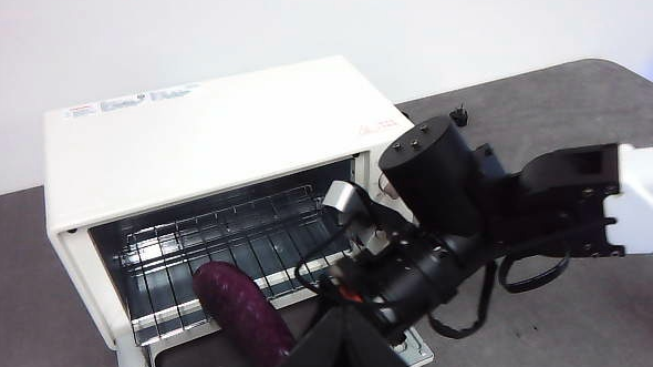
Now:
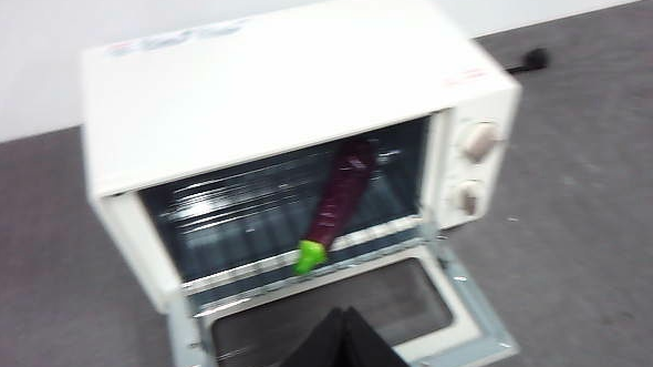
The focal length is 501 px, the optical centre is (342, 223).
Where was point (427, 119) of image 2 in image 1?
[351, 161]
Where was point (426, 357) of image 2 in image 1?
out of view
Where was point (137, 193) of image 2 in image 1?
[91, 231]
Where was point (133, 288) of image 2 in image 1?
[85, 330]
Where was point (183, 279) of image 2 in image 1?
[131, 317]
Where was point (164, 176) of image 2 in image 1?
[116, 213]
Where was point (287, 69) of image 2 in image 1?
[225, 124]
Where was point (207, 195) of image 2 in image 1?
[158, 240]
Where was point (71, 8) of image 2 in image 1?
[33, 80]
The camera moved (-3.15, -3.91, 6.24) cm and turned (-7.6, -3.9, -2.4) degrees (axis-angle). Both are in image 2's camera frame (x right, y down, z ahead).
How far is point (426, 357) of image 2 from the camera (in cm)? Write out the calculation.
In image 1: out of view, so can't triangulate
Depth ~ 44.6 cm
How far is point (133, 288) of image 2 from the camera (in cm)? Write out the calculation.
In image 1: (85, 330)
Lens distortion: small
Corrected for the turn = (85, 330) rotated by (7.6, 3.9, 2.4) degrees = (128, 250)
Parallax in y = 250 - 288 = -38 px
Pixels from centre = 250 - 223 = 27 px
Depth = (focal length * move down - pixels from centre * move ahead) / parallax = (501 * (-3.91) - 27 * 6.24) / (-38) = (-1958.91 - 168.48) / (-38) = -2127.39 / (-38) = 56.0 cm
